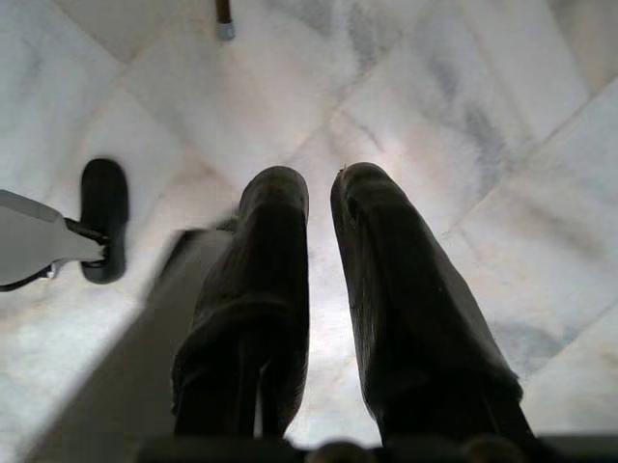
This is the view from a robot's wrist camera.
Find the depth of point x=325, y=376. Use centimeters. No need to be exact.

It's roughly 68 cm from the lens.

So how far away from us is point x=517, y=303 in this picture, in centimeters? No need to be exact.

It's about 70 cm away.

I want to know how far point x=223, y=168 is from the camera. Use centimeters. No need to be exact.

The camera is 61 cm from point x=223, y=168.

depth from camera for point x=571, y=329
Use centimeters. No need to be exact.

72 cm from the camera.

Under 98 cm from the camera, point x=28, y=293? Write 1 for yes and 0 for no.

1

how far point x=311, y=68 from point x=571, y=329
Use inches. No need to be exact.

I'd say 26 in.

